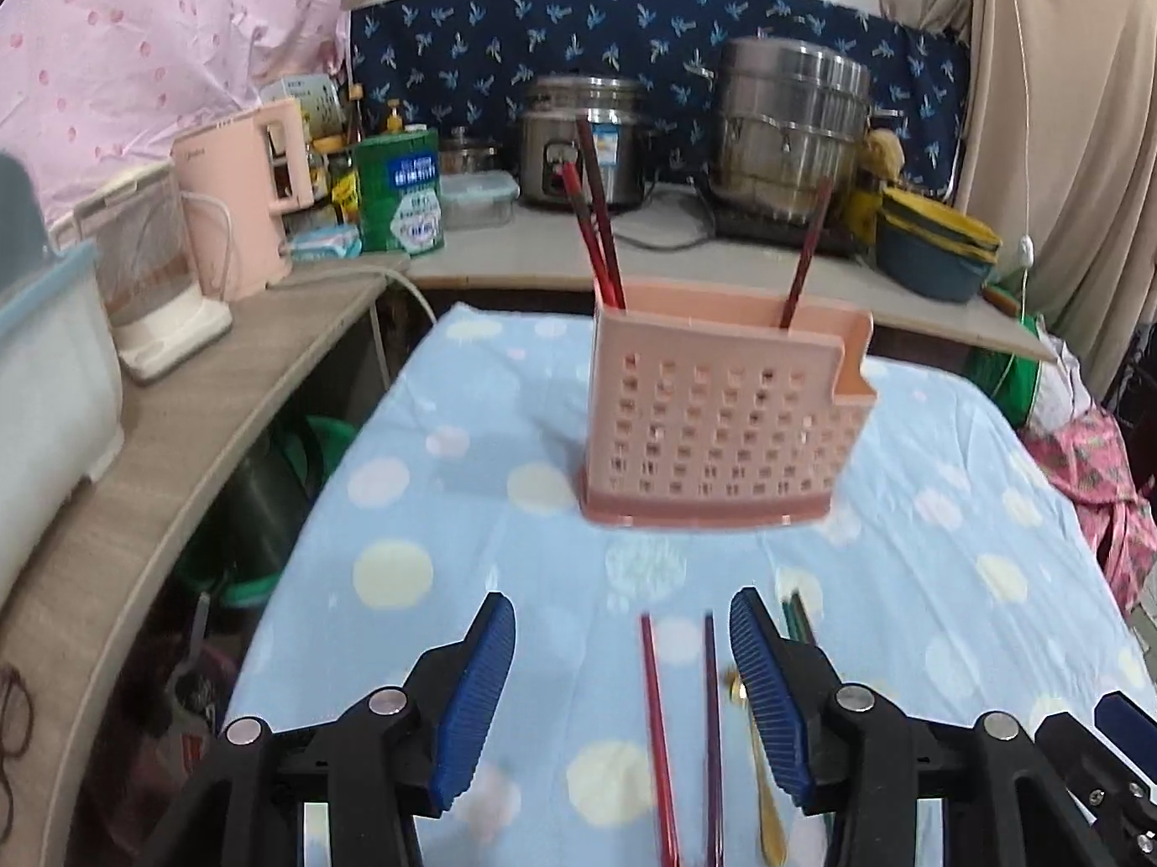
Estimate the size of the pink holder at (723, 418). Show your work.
Actual size ~ 15.8 cm
Edges: (720, 527), (741, 288)
Apparent size = sqrt((741 - 720)**2 + (527 - 288)**2) = 240 px
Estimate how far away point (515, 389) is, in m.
0.442
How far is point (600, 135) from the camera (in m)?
0.744
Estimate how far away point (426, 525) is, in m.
0.320
